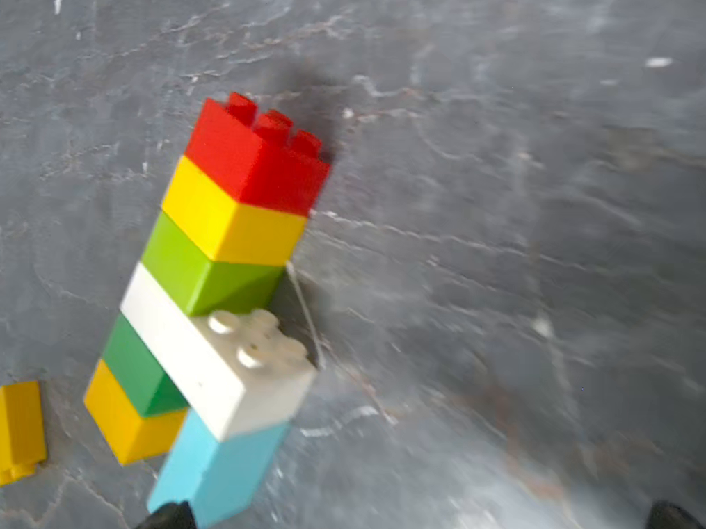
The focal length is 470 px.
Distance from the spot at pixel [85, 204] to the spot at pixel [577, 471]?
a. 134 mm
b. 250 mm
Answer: b
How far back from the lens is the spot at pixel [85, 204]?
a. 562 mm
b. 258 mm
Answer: b
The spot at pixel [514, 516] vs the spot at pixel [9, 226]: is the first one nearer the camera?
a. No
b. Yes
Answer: b
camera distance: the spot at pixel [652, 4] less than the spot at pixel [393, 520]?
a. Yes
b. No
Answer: a
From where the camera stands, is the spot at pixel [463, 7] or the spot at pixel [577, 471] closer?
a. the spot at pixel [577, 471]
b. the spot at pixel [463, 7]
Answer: a
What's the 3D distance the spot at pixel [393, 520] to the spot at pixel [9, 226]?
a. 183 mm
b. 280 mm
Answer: b
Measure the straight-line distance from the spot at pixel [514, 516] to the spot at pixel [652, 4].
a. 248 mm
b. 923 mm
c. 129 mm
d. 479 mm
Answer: c
